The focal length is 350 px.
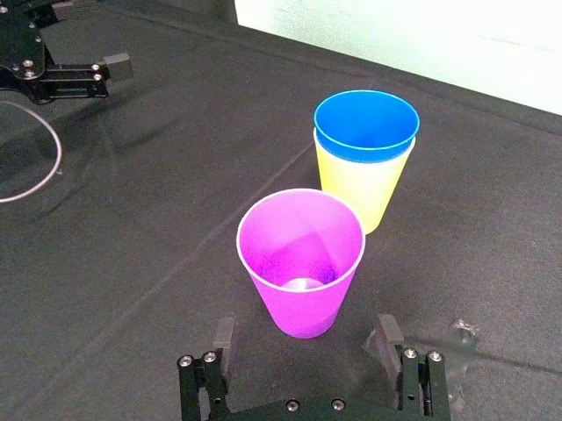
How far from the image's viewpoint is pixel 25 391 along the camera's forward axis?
210 millimetres

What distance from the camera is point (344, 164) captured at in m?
0.208

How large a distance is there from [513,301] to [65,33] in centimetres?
72.2

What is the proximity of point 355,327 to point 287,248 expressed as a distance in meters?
0.067

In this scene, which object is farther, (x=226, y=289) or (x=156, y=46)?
(x=156, y=46)

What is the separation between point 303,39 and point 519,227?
0.709 metres

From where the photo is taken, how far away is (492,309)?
0.738 feet

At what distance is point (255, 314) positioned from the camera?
233 mm

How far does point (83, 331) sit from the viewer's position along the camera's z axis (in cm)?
23.3

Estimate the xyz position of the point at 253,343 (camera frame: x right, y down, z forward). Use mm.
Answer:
(-20, 81, 220)

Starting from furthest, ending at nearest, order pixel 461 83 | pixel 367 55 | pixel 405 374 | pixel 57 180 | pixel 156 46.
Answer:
pixel 367 55 → pixel 461 83 → pixel 156 46 → pixel 57 180 → pixel 405 374

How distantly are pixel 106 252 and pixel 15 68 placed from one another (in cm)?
14.5

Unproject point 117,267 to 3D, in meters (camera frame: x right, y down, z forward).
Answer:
(-0.129, 0.039, 0.265)

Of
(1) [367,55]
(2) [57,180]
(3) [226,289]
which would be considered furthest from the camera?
(1) [367,55]

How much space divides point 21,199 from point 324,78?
351 millimetres

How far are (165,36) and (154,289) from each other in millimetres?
458

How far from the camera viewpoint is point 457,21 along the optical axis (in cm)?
58.3

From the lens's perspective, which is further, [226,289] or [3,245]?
[3,245]

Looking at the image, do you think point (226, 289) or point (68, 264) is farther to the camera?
point (68, 264)

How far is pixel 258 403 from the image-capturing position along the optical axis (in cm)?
19.7

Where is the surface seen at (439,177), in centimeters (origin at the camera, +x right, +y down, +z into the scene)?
(13.7, -3.4, 30.4)

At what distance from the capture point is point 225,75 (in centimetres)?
44.8

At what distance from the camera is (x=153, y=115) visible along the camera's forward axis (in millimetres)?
399
